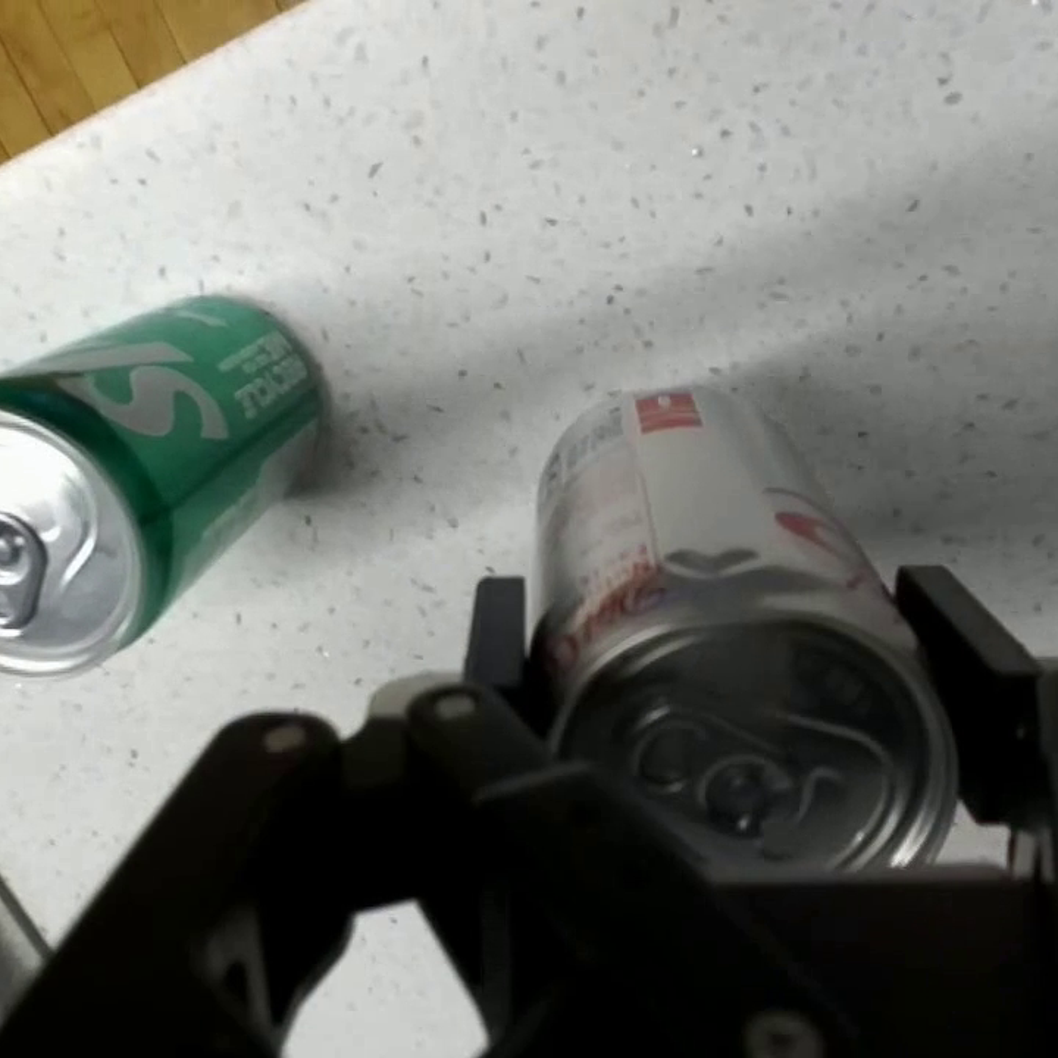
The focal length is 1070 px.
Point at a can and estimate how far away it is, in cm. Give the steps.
Pixel: (77, 475)
Edge pixels: (2, 375), (197, 572)
Size in pixels = sqrt((197 - 2)^2 + (572 - 375)^2) = 277 px
Real size ≈ 5.0 cm
Depth = focal length * real size / size in pixels = 1070 * 5.0 / 277 = 19.3 cm
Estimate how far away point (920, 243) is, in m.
0.250
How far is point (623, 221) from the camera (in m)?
0.258
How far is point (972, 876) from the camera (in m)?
0.095
